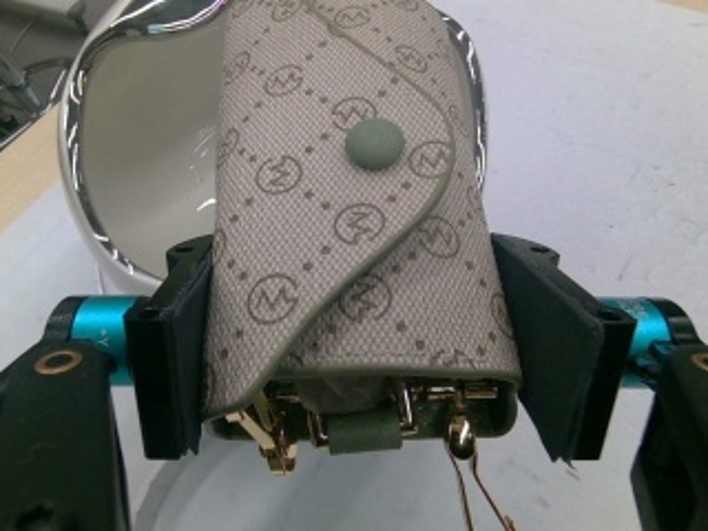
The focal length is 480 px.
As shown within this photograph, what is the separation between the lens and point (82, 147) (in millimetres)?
125

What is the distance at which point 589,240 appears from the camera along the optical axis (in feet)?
0.723

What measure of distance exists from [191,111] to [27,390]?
131 mm

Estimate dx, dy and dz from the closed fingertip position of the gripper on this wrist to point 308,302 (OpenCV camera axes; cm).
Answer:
(-0.7, -0.2, -3.8)

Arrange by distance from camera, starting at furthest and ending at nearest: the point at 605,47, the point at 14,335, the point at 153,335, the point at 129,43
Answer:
the point at 605,47 → the point at 14,335 → the point at 129,43 → the point at 153,335

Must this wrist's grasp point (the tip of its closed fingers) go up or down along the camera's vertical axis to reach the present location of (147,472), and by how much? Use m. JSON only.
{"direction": "down", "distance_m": 0.068}

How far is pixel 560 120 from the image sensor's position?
25.3 centimetres

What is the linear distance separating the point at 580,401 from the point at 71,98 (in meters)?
0.140

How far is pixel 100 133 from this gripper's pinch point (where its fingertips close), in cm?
8.8

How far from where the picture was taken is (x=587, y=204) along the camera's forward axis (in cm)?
22.9

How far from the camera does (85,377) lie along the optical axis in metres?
0.063

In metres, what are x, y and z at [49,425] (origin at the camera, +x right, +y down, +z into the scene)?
(-0.036, 0.019, 0.054)

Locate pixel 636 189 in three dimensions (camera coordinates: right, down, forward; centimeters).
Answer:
(12.9, -3.5, 23.2)

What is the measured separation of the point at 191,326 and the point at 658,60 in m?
0.295

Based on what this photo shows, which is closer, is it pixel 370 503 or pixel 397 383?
pixel 397 383

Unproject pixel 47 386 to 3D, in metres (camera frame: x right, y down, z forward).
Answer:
(-0.041, 0.016, 0.061)

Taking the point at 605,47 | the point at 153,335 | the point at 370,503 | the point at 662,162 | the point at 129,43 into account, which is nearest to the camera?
the point at 153,335

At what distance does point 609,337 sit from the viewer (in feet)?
0.239

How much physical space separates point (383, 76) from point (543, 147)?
0.582 ft

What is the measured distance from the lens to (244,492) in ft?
0.574

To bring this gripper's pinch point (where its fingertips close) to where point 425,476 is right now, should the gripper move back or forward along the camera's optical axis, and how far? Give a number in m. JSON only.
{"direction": "forward", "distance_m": 0.063}

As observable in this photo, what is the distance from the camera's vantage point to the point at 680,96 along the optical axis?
0.257m

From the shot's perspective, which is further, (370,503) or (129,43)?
(370,503)

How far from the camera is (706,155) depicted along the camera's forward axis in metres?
0.239

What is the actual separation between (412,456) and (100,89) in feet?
0.527

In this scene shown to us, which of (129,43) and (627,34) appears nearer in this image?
(129,43)

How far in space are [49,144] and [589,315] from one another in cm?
31.5
